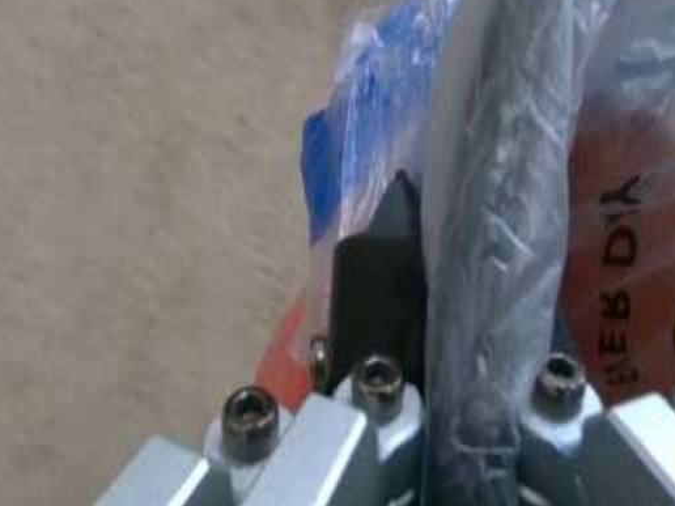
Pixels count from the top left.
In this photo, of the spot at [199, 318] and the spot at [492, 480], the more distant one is the spot at [199, 318].
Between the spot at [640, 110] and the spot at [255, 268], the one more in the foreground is the spot at [640, 110].
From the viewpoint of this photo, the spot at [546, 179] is 0.09 metres away.
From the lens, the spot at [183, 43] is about 0.53 metres away.
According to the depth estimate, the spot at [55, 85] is 0.49 metres from the camera.
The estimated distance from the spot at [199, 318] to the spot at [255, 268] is 0.05 metres.
